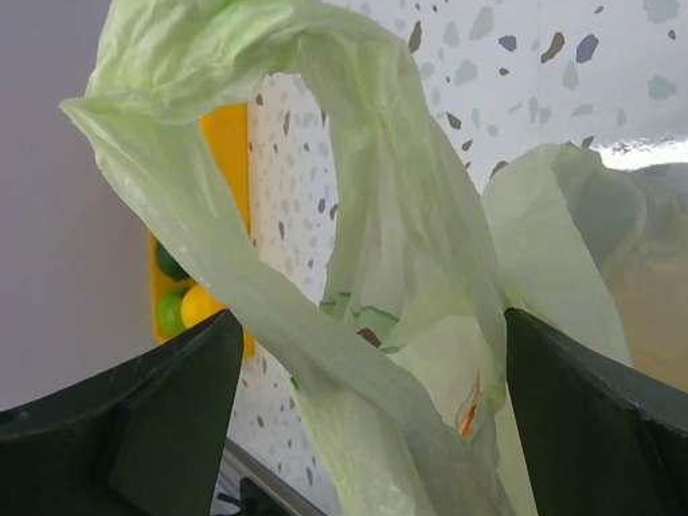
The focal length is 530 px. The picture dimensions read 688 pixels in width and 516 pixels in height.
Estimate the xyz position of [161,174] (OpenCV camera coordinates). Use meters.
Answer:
(-0.040, -0.018, 0.118)

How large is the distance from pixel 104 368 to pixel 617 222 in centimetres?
76.1

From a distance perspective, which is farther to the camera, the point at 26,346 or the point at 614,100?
the point at 26,346

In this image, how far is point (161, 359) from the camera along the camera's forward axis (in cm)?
10.7

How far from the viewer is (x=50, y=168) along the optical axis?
2.464ft

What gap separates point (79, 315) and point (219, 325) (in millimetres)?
745

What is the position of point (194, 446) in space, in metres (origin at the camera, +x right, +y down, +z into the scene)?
(-0.031, 0.040, 0.113)

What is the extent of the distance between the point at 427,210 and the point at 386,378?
0.043 m

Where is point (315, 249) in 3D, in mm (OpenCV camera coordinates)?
(-29, -9, 546)

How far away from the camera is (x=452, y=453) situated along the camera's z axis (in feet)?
0.421

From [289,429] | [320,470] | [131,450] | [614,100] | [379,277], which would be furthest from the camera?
[289,429]

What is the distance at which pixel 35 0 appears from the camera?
0.726 meters

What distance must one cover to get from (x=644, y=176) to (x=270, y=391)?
50.5 centimetres

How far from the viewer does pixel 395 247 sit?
5.52 inches

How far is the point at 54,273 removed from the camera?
0.764 m

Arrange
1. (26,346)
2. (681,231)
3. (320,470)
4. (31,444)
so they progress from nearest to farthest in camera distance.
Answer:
(31,444) < (681,231) < (320,470) < (26,346)

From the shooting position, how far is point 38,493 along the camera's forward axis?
0.204 ft

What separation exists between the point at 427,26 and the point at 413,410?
343mm

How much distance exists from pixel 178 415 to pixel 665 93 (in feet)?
0.893

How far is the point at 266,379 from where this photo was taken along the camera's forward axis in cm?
66.1

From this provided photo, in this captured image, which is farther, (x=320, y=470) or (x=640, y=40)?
(x=320, y=470)

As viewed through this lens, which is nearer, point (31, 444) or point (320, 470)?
point (31, 444)

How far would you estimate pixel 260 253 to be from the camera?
2.132ft
